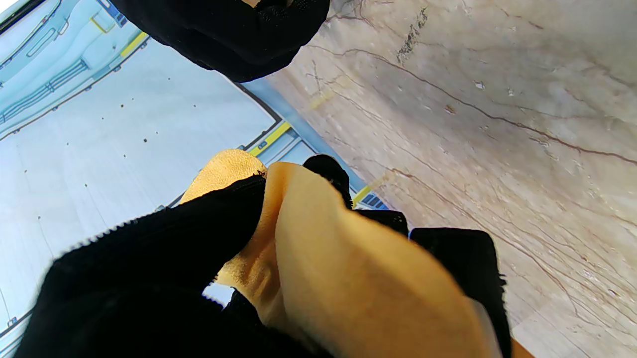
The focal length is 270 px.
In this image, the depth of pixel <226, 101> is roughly 60.8 centimeters.
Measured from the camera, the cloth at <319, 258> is 7.2 centimeters away.
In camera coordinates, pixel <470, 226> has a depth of 25.7 centimeters.
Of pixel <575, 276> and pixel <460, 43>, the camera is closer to pixel <460, 43>.
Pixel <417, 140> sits 23.5 centimeters from the camera.
